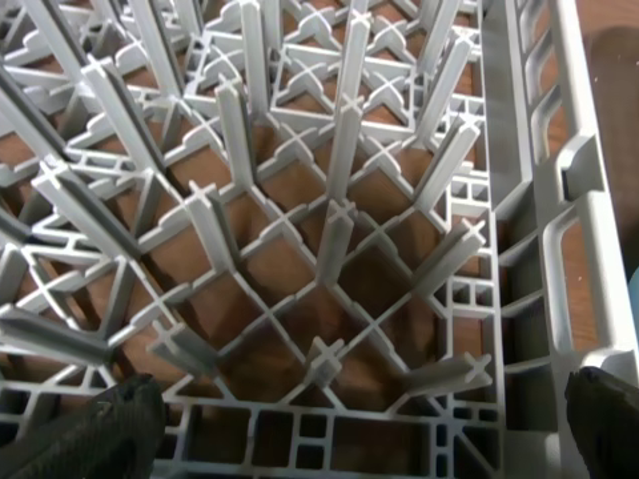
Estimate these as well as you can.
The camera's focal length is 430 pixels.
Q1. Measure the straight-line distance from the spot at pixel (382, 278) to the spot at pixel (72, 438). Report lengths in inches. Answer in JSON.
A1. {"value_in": 7.8}

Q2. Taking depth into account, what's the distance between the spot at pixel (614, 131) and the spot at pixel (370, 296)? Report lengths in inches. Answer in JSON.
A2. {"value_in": 9.3}

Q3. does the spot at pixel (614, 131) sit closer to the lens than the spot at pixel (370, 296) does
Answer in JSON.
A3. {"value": false}

